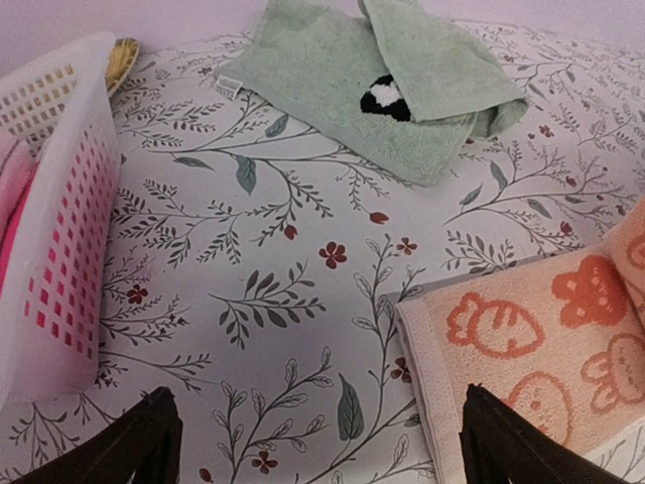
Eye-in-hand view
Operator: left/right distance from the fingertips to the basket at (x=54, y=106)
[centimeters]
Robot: left 21.9 cm
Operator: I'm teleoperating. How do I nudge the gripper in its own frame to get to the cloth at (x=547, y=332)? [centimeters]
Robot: right 13.4 cm, down 3.6 cm, forward 6.5 cm
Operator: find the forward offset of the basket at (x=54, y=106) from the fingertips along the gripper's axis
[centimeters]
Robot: 17.4 cm
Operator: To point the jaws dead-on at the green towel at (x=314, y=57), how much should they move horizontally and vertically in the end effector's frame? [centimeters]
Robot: left 0.6 cm, up 11.4 cm
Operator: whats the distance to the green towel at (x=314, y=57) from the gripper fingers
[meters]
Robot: 0.308 m
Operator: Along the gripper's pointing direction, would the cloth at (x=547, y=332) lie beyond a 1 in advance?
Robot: yes
